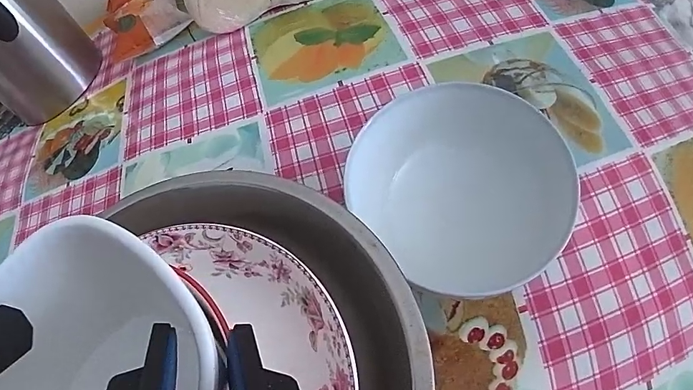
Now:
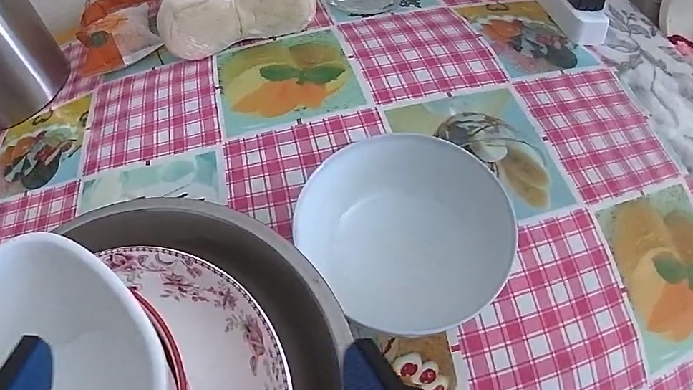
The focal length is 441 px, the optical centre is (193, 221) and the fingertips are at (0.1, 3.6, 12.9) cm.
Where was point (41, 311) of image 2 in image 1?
[82, 299]
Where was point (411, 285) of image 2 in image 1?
[471, 243]
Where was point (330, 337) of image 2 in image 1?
[392, 304]
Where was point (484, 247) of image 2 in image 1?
[543, 198]
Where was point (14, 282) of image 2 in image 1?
[51, 271]
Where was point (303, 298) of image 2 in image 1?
[360, 264]
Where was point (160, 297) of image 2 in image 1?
[210, 276]
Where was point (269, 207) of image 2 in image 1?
[318, 174]
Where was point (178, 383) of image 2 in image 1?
[230, 365]
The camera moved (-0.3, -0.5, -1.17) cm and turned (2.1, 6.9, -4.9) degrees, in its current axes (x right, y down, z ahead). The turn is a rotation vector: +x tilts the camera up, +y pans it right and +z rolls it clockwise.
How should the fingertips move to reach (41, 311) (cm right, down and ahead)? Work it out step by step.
In image 1: (82, 299)
Lens distortion: too large to triangulate
Depth by eye ~ 17.4 cm
Right of the camera ~ -6.4 cm
Down from the camera ~ 3.8 cm
Offset = (right, down, depth) - fingertips = (-6.4, 3.8, 17.4) - (0.1, 3.6, 12.9) = (-6.5, 0.2, 4.5) cm
Would closing now pinch that exact spot? no
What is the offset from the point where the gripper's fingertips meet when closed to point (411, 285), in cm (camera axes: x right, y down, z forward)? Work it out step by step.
In image 1: (471, 243)
Lens distortion: too large to triangulate
Depth by eye ~ 20.8 cm
Right of the camera ~ 11.3 cm
Down from the camera ~ 3.4 cm
Offset = (right, down, depth) - fingertips = (11.3, 3.4, 20.8) - (0.1, 3.6, 12.9) = (11.2, -0.2, 7.9) cm
Would closing now pinch that exact spot? no
